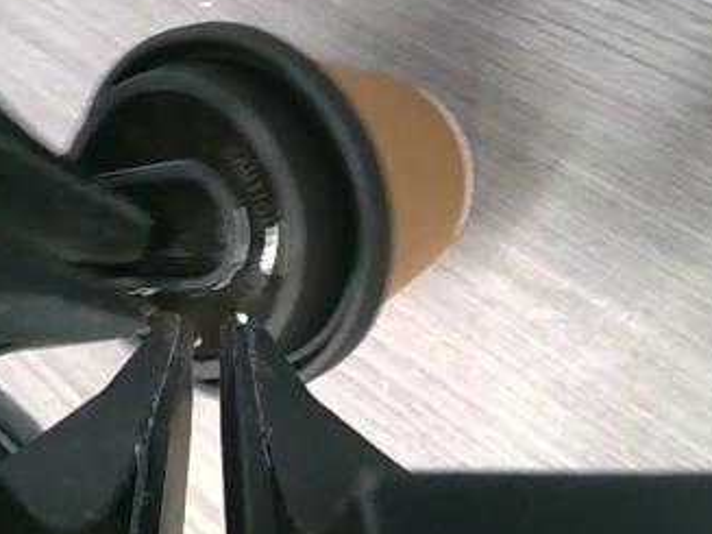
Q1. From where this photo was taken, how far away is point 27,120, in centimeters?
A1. Around 35.1 centimeters.

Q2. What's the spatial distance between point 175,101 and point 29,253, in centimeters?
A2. Around 4.9 centimeters.

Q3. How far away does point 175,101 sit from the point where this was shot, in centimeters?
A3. The depth is 18.1 centimeters.

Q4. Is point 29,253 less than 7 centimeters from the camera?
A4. No.

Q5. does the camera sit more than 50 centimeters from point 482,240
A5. No.

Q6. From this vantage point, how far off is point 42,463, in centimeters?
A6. It's about 8.1 centimeters away.

